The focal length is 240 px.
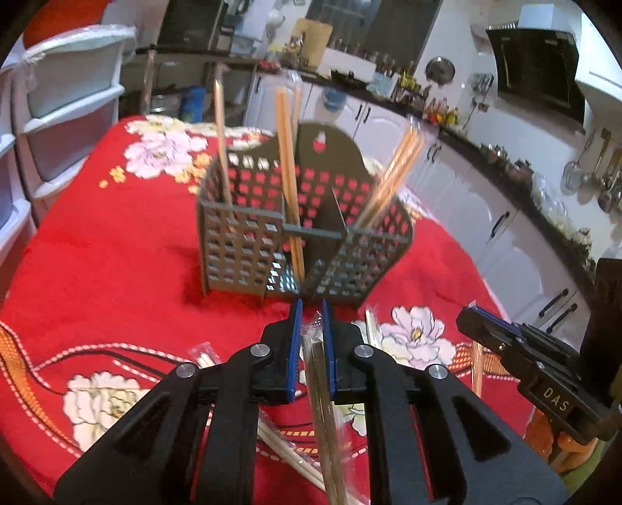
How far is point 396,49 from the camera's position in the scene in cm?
157.4

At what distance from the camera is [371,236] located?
0.191 meters

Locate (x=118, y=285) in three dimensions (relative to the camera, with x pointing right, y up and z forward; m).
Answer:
(-0.193, -0.038, 0.182)

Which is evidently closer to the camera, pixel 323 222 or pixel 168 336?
pixel 168 336

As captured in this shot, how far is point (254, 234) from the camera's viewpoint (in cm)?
18.1

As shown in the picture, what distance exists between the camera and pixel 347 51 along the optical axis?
5.331 ft

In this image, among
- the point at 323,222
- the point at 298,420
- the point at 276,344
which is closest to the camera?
the point at 276,344

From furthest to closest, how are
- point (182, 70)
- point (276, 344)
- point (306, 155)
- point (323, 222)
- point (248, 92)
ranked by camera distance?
point (248, 92), point (182, 70), point (323, 222), point (306, 155), point (276, 344)

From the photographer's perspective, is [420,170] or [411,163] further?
[420,170]

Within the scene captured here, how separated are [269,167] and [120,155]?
348 millimetres

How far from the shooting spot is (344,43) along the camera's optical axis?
1.588 m

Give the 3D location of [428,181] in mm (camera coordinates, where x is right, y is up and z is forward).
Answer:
(723, 406, 1304)

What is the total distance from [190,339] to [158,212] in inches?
7.23

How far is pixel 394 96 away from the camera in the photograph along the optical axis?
5.852 feet

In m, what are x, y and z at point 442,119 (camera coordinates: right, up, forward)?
(1.138, 1.107, 1.627)

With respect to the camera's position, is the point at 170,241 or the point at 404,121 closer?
the point at 170,241

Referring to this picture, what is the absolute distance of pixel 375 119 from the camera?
1543 mm

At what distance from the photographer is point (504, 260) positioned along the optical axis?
2.184 feet

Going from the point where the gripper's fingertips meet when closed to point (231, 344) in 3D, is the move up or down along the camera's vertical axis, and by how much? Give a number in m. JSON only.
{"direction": "down", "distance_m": 0.050}

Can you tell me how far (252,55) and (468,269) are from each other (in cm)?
187.7

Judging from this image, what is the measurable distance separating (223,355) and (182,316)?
0.053m

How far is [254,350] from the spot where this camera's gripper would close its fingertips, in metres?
0.057

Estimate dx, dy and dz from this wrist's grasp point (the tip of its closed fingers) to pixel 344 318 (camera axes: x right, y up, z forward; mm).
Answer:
(37, -41, 119)

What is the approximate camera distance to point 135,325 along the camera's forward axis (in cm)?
16.5

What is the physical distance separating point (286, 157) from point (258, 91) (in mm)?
1684

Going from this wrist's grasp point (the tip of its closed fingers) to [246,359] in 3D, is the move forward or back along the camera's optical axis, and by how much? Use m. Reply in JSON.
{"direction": "back", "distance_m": 0.058}

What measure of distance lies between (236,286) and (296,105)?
0.566 ft
